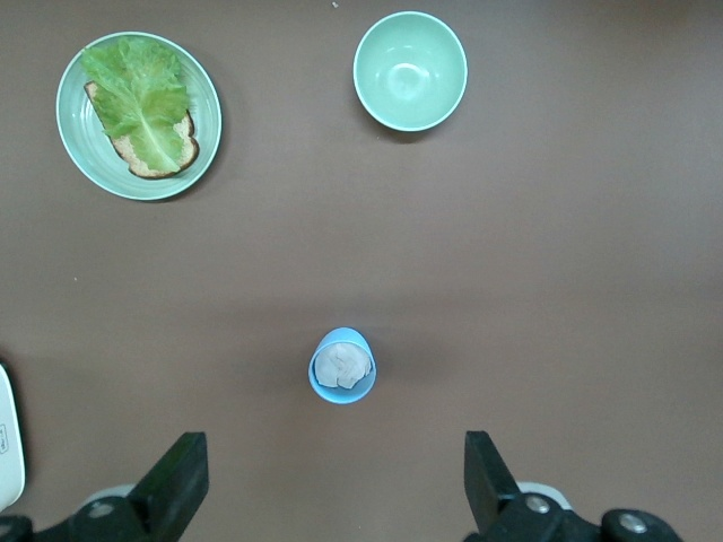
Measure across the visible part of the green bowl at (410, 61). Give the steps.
Real span ≈ 13.5 cm
Opposite edges: (354, 71), (467, 71)
Span in the image = 467 - 354 = 113 px
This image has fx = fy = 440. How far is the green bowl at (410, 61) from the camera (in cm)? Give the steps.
Depth = focal length · real span / span in the image = 440 · 13.5 / 113 = 52.6 cm
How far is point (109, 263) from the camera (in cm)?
58.7
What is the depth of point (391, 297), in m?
0.607
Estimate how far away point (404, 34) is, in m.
0.526
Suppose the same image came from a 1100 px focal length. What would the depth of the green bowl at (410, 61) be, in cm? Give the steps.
Depth = focal length · real span / span in the image = 1100 · 13.5 / 113 = 131.4 cm
